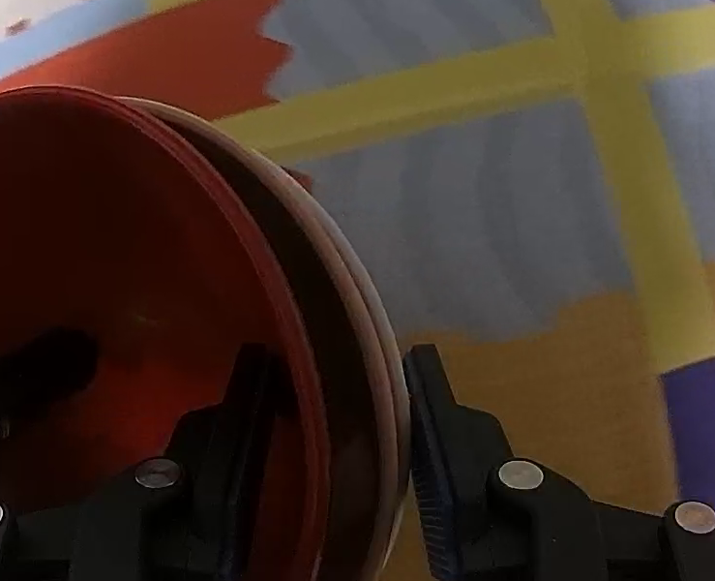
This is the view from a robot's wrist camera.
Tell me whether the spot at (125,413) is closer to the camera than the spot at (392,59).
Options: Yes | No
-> Yes
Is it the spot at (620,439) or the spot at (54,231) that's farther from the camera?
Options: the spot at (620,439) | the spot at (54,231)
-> the spot at (620,439)
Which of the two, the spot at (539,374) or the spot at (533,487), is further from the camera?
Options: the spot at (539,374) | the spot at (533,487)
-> the spot at (539,374)
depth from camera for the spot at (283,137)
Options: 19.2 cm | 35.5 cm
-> 19.2 cm
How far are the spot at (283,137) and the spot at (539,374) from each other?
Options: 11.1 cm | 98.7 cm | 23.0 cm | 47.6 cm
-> 11.1 cm
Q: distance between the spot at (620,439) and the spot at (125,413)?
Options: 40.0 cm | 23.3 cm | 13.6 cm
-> 13.6 cm
